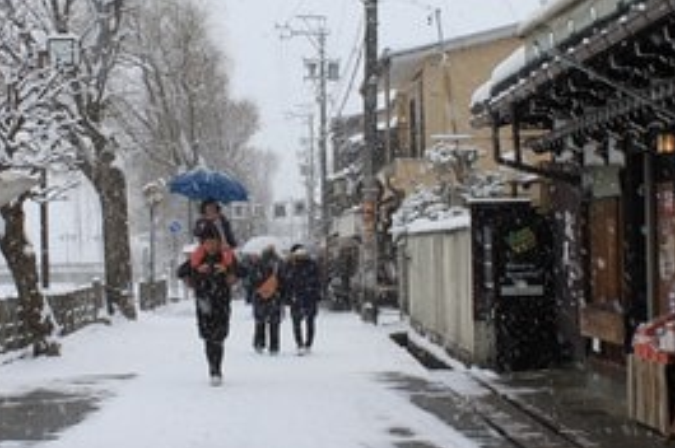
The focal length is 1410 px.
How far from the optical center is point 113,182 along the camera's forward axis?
108 feet

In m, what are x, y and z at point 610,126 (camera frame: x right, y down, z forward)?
(2.71, -0.98, 14.28)

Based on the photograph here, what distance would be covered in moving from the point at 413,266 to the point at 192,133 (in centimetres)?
2142

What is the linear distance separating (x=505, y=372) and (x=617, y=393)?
3.52 m

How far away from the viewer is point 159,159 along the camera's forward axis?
160 feet

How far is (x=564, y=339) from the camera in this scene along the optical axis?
18.5 metres

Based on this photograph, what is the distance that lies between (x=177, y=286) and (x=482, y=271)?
47680 mm

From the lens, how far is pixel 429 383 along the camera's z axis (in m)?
17.9

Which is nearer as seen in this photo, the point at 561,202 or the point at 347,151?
the point at 561,202

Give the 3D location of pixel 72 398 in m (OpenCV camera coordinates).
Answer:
(-3.12, 2.06, 16.49)

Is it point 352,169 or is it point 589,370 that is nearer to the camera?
point 589,370

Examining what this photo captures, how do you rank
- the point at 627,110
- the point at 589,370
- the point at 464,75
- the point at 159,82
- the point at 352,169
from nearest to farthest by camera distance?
1. the point at 627,110
2. the point at 589,370
3. the point at 464,75
4. the point at 159,82
5. the point at 352,169

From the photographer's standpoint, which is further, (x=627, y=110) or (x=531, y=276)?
(x=531, y=276)

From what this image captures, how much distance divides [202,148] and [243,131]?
20870 millimetres

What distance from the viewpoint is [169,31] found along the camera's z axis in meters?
47.6

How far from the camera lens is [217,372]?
17.5m

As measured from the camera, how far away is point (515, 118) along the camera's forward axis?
16785 millimetres

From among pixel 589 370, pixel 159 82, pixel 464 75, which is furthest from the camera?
pixel 159 82

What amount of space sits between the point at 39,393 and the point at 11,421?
9.60 ft

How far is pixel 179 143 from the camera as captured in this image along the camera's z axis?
154 feet

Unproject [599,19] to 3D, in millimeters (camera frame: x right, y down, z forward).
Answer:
(1830, -1436, 9989)

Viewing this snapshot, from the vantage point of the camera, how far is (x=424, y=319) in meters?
25.8

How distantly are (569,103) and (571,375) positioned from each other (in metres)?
3.70
